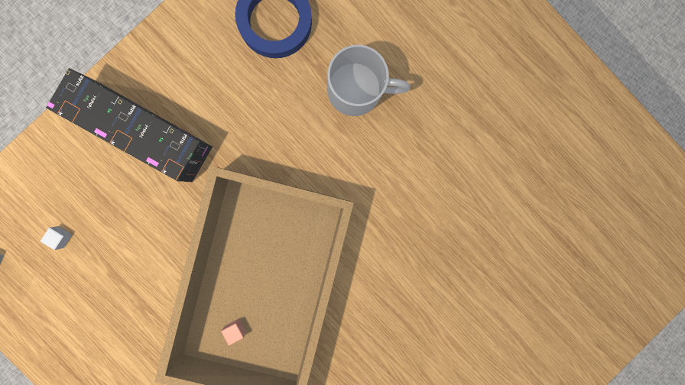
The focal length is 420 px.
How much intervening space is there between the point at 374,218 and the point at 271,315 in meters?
0.22

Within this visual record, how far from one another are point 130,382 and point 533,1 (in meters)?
0.86

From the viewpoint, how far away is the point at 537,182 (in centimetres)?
65.8

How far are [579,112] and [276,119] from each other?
0.48m

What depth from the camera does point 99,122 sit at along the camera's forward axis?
0.56 m

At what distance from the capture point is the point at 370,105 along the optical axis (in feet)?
1.93

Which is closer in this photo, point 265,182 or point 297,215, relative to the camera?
point 265,182

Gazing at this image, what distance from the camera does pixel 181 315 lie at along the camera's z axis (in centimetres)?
56.6

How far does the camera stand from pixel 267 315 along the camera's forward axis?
637 mm

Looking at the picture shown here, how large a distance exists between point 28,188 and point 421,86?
0.61 m

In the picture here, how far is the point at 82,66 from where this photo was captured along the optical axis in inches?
53.42

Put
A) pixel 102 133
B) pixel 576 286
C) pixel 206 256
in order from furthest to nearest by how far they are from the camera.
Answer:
pixel 576 286 > pixel 206 256 > pixel 102 133

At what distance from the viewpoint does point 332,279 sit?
56.9 cm

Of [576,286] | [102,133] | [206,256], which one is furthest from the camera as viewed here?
[576,286]

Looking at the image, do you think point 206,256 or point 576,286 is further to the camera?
point 576,286

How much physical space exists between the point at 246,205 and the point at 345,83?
0.791 ft

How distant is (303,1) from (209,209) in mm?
334

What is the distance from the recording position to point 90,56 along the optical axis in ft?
4.46

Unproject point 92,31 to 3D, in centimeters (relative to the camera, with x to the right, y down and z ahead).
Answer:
(-81.6, -52.4, 135.8)

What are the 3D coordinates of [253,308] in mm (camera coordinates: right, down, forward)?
(-136, 178, 637)

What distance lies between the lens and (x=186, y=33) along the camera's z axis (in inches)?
24.90

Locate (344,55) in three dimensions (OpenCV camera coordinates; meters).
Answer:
(0.003, -0.194, 0.588)
